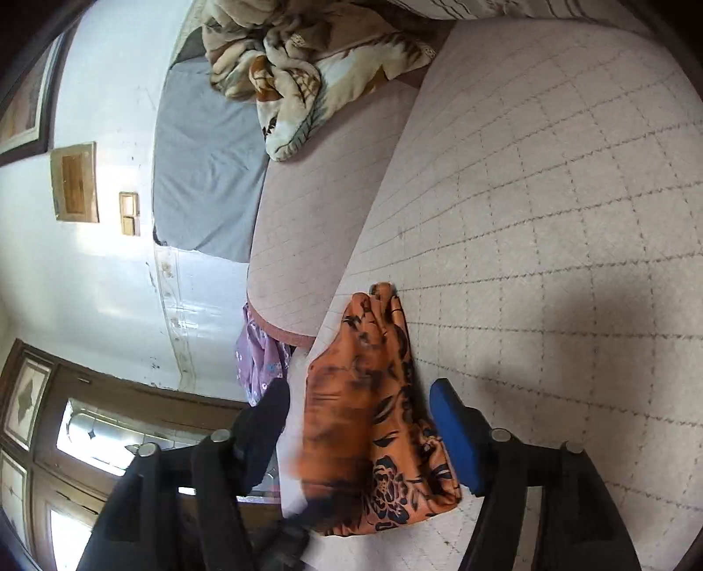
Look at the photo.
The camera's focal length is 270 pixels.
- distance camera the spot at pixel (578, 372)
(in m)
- 0.090 metres
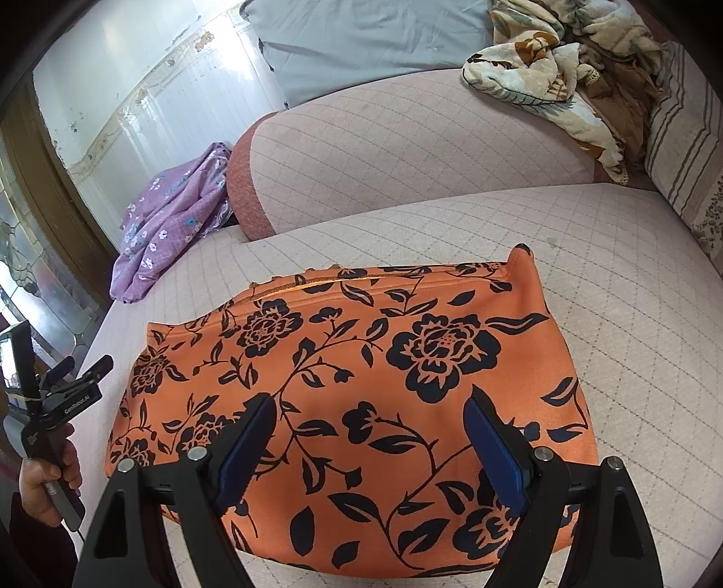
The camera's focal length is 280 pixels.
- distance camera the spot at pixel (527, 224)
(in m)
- 0.294 metres
